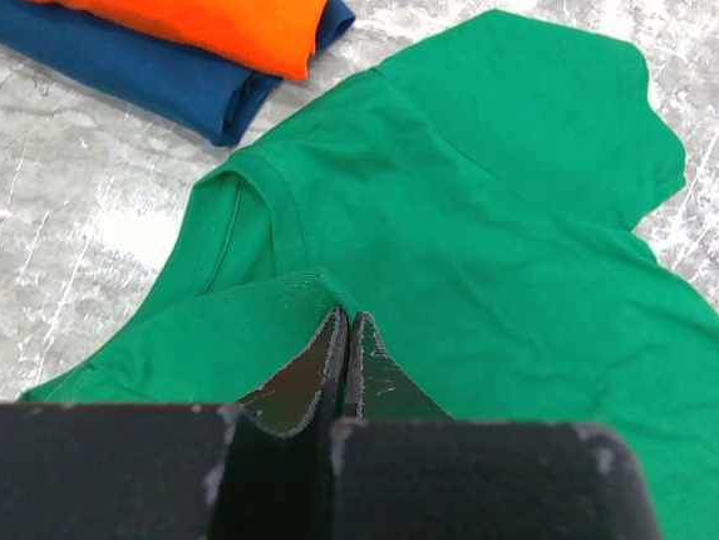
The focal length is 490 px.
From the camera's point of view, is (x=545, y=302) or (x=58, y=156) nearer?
(x=58, y=156)

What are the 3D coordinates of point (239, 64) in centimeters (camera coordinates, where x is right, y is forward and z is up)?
(-6.1, 24.9, 10.4)

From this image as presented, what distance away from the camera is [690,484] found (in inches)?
12.35

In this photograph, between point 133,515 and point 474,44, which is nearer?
point 133,515

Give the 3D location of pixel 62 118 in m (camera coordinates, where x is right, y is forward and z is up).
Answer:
(-0.155, 0.257, 0.079)

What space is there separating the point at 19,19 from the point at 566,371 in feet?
1.134

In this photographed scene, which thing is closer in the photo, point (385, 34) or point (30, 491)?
point (30, 491)

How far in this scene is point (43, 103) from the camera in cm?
25.6

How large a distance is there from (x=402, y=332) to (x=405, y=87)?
0.472ft

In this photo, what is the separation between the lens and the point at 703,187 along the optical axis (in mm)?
341

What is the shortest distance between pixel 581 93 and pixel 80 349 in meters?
0.335

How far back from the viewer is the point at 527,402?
29.4 cm

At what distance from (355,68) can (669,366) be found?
279mm

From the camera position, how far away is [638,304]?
31.4 centimetres

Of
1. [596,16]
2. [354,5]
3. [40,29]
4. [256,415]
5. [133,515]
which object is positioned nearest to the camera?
[133,515]

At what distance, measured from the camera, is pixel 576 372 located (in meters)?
0.303

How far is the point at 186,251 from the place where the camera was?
261 mm

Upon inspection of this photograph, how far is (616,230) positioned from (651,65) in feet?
0.430

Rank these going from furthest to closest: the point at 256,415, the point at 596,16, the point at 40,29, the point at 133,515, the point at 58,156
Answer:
the point at 596,16 > the point at 58,156 > the point at 40,29 > the point at 256,415 > the point at 133,515

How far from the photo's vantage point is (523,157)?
0.307m

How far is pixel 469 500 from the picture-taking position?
30 mm

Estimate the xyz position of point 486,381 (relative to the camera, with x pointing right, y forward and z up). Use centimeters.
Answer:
(7.5, 29.0, -6.6)

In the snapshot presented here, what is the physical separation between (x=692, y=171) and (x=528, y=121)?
0.443ft
